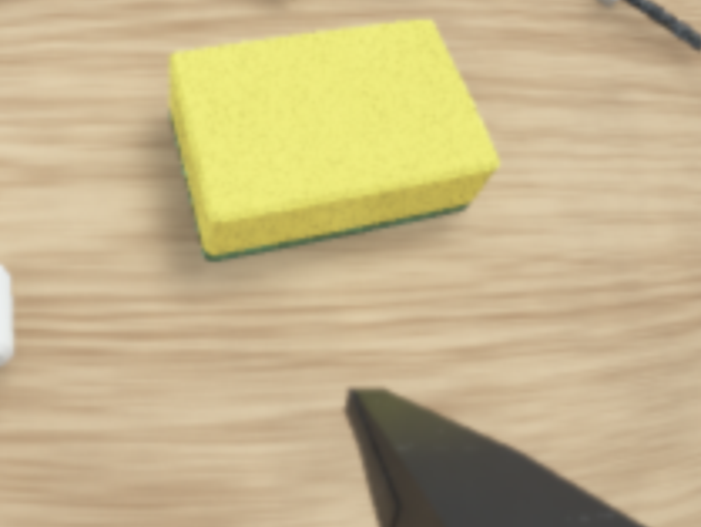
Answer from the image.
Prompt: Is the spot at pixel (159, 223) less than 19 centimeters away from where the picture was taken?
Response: No

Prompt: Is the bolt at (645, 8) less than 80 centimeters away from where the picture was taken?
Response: Yes

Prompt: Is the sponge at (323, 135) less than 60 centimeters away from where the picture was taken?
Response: Yes

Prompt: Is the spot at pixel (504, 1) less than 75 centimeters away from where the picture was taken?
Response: Yes

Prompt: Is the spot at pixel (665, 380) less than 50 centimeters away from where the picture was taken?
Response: Yes

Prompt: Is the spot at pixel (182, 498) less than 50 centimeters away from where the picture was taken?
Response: Yes

